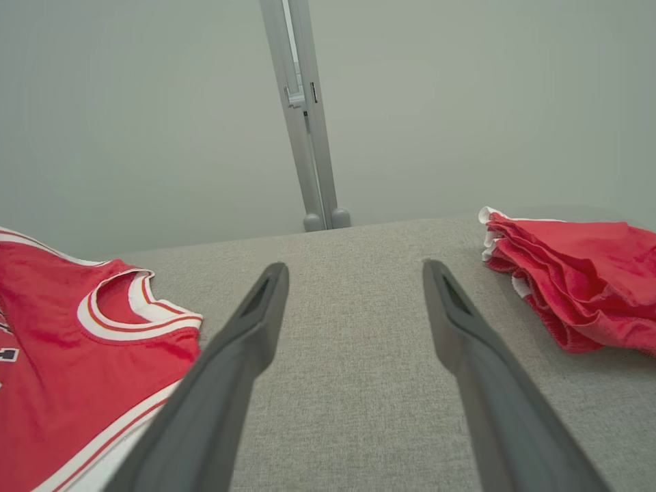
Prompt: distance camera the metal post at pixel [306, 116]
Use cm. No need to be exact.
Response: 66 cm.

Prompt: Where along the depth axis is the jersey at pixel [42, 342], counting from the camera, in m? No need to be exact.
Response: 0.29 m.

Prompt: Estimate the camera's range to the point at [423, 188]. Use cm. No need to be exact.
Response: 74 cm.

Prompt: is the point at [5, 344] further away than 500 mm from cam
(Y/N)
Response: N.

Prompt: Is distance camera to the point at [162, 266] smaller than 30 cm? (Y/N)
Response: N.

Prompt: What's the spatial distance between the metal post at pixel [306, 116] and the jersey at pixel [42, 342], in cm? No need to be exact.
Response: 54 cm.

